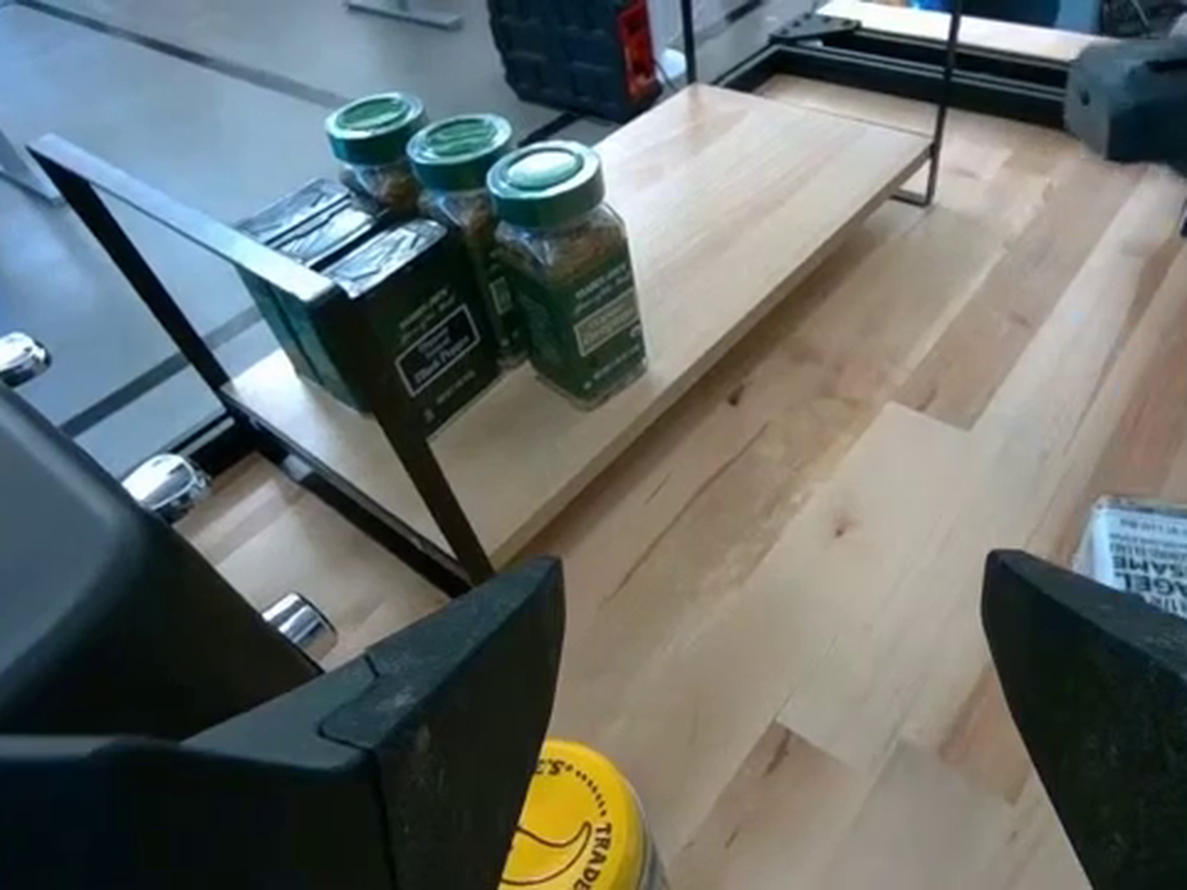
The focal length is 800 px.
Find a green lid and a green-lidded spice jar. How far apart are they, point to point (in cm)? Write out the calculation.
Green lid: at (545, 176), depth ≈ 30.7 cm
Green-lidded spice jar: at (562, 231), depth ≈ 31.4 cm
Gap in the image plane ≈ 2.0 cm
Depth gap = 31.4 - 30.7 = 0.7 cm
Distance = √(gap in the image plane² + depth gap²) = √(2.0² + 0.7²) = 2.1 cm
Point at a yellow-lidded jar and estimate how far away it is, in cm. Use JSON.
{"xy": [582, 849], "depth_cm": 18.3}
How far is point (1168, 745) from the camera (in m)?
0.070
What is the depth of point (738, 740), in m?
0.310
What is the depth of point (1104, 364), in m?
0.429
